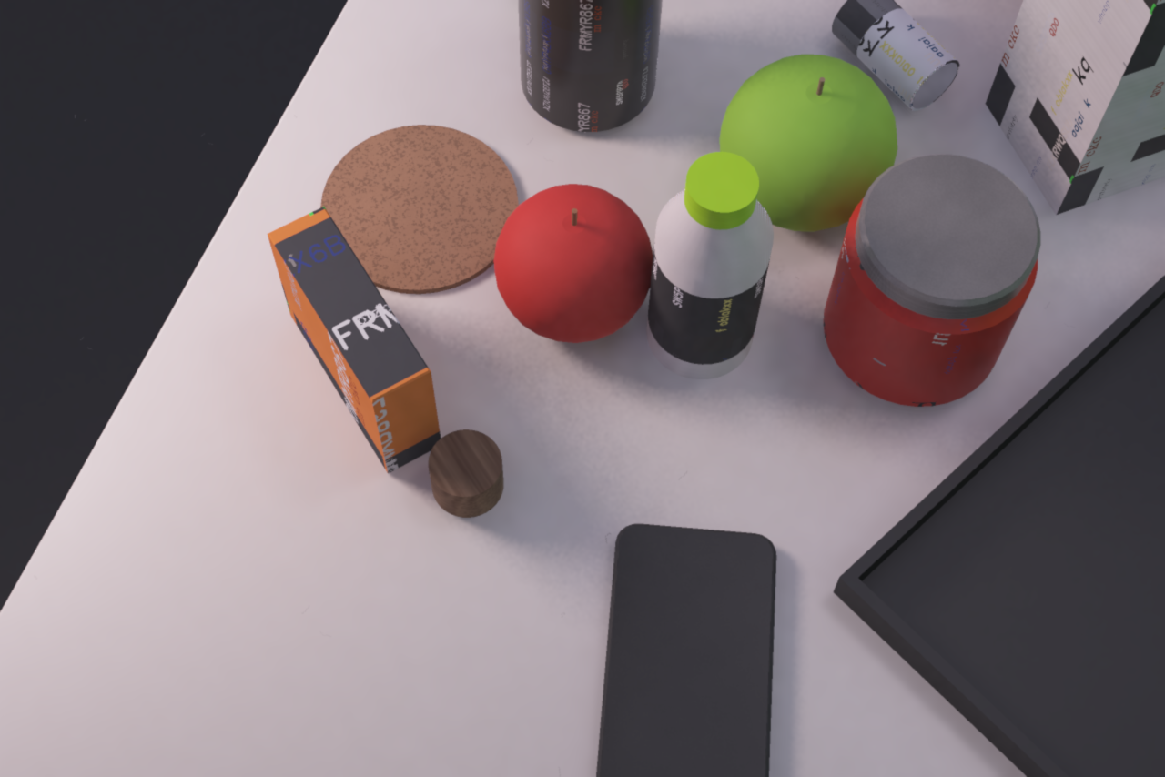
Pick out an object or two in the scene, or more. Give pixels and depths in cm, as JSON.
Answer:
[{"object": "battery", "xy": [896, 50], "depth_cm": 83.7}, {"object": "coaster", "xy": [421, 206], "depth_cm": 82.2}]

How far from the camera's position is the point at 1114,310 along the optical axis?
31.64 inches

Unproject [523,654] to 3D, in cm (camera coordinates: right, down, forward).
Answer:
(-2.5, 11.5, 72.1)

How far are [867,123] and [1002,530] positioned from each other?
195mm

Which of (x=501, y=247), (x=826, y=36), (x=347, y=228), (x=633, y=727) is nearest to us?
(x=633, y=727)

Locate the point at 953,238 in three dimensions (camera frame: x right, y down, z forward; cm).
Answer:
(15.8, -6.4, 71.0)

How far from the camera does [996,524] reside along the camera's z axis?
748mm

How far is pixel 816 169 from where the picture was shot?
0.762m

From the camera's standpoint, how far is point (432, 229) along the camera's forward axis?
816 mm

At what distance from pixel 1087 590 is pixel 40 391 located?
1212 mm

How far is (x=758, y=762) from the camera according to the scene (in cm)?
69.2

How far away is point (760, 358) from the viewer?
789mm

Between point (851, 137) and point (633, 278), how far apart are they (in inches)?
4.72

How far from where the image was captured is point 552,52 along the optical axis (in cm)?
79.3

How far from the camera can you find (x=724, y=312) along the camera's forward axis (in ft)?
2.392

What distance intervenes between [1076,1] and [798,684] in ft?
1.072

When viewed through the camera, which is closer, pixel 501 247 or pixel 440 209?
pixel 501 247

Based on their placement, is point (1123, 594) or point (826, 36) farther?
point (826, 36)
